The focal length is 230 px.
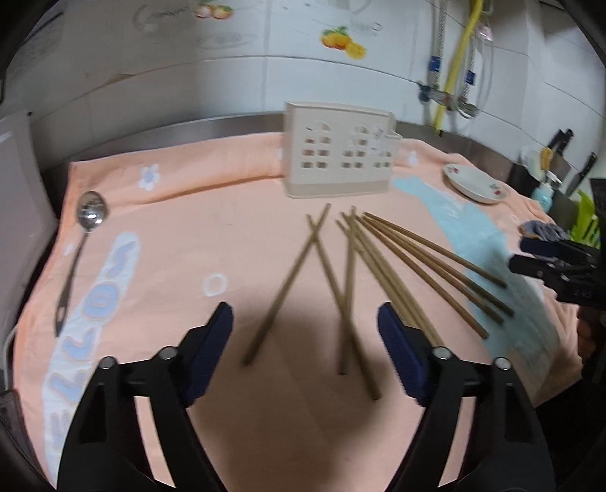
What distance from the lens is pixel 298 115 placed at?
0.891 feet

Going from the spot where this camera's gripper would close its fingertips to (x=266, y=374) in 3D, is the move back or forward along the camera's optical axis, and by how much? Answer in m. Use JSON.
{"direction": "forward", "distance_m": 0.021}

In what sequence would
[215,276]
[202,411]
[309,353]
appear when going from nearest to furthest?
[202,411] < [309,353] < [215,276]

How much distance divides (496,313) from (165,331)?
344 millimetres

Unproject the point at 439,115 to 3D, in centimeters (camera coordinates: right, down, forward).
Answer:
(35.5, -34.0, 47.1)

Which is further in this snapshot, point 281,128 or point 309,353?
point 281,128

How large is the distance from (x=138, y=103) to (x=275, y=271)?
1.194ft

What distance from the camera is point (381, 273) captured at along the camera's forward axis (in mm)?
242

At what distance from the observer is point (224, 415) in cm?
12.2

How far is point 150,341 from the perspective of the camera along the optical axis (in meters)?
0.154

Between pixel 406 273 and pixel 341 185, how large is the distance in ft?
0.594

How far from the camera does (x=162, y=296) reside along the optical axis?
193 mm

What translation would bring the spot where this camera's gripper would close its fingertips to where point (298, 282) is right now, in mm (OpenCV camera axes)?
(-6, 1, 95)

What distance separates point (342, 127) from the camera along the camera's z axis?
0.294 metres

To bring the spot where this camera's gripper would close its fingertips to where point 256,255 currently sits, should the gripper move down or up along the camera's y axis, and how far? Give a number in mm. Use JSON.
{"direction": "up", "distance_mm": 24}

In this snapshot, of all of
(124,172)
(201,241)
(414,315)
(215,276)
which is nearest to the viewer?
(414,315)

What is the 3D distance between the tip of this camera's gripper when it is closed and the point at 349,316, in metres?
0.082

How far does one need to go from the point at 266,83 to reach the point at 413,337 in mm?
418

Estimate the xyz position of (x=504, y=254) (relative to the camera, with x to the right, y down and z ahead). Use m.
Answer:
(0.335, 0.016, 0.287)

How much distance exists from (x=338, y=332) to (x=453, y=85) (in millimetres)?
642

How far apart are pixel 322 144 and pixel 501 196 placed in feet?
1.570

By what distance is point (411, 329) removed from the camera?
86 millimetres

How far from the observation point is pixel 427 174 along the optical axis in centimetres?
50.1

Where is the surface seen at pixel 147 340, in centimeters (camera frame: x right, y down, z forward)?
(-13.6, 8.2, 15.5)

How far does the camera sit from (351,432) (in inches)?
4.67

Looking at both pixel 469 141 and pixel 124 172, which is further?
pixel 469 141

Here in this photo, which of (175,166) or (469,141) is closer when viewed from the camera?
(175,166)
